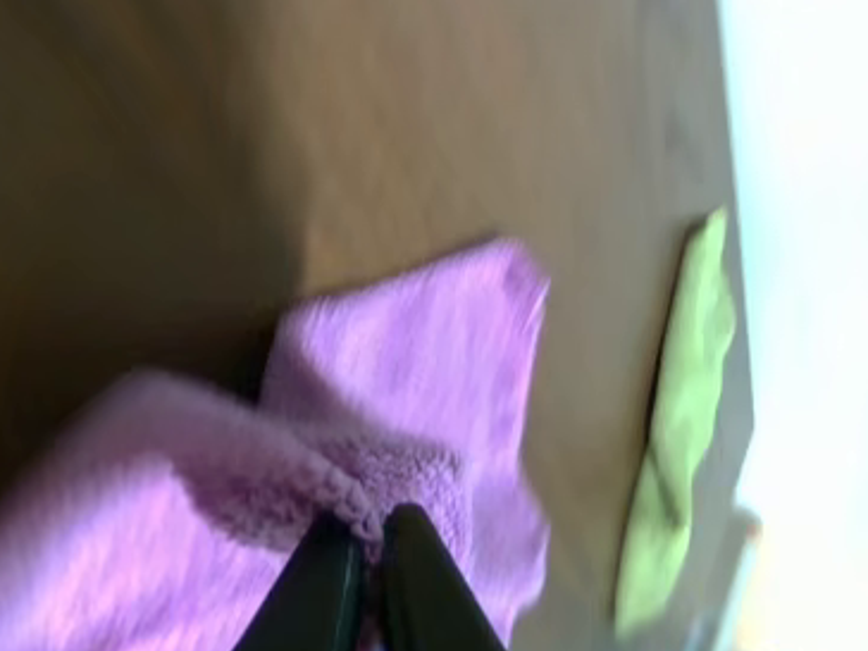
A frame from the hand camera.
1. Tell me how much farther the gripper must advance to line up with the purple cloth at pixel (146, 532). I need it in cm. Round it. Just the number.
5
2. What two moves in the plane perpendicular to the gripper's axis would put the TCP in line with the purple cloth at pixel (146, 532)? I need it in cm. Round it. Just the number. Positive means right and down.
(-4, 5)
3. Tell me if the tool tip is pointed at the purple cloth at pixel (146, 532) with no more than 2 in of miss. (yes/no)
no
